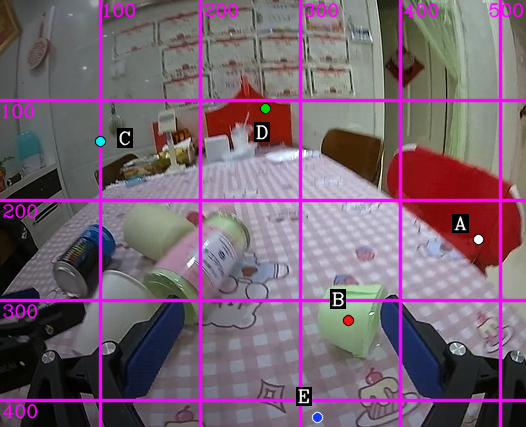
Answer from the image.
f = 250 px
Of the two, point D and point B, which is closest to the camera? point B
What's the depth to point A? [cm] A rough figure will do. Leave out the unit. 38
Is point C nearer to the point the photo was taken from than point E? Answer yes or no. No
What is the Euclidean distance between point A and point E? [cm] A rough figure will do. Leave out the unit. 51
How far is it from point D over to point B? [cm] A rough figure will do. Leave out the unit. 112
